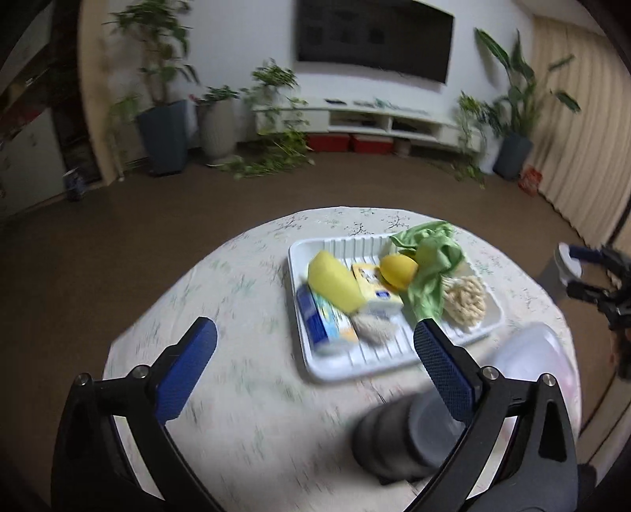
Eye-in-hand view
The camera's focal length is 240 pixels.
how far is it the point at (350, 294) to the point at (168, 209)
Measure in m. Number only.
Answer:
1.37
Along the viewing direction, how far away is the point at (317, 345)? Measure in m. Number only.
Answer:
0.22
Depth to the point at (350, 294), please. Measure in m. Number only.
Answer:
0.25
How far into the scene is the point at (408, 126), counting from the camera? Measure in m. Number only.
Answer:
1.78
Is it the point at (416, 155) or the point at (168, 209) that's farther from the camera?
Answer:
point at (416, 155)
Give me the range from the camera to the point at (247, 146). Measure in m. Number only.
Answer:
1.71
